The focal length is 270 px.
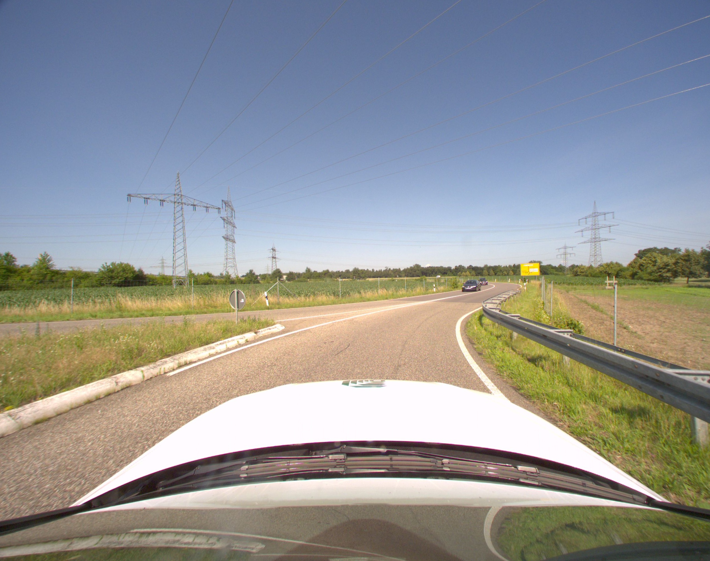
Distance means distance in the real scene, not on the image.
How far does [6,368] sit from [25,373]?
0.52 metres

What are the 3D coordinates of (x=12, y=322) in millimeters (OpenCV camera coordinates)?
(-15094, 1881, 11538)

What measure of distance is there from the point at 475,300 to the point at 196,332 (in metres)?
17.8

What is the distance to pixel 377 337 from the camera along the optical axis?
7.19 m

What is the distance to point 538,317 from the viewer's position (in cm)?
1017

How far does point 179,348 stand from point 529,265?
66.0 m

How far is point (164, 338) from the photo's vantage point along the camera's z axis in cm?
563

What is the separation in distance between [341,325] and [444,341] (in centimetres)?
365

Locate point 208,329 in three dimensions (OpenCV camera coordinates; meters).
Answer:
(-3.72, 1.22, 6.54)

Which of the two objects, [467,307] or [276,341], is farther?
[467,307]

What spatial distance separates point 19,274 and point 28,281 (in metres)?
2.45

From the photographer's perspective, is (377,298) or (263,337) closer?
(263,337)

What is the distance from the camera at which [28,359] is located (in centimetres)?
413

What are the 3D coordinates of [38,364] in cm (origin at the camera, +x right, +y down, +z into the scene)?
(-508, 133, 420)

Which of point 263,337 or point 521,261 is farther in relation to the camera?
point 521,261

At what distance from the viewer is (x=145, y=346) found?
16.0 feet

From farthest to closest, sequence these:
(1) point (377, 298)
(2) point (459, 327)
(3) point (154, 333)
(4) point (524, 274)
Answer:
(4) point (524, 274) → (1) point (377, 298) → (2) point (459, 327) → (3) point (154, 333)

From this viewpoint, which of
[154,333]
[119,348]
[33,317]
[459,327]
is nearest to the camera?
[119,348]

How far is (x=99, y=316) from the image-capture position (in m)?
12.5

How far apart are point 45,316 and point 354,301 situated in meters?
16.5

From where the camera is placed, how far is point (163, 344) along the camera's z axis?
5.28 m

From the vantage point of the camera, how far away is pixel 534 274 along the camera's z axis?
57.2 meters

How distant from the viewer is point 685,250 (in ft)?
179
